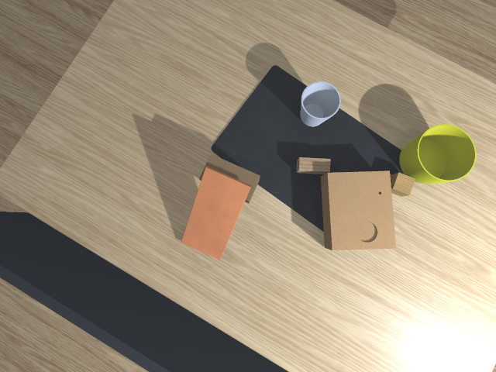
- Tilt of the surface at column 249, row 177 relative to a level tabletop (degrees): 0 deg
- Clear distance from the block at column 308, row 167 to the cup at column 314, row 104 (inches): 3.2 inches
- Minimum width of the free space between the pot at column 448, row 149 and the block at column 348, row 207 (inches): 2.1 inches
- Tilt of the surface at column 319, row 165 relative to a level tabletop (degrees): 0 deg
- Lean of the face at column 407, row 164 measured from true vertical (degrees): 5 deg
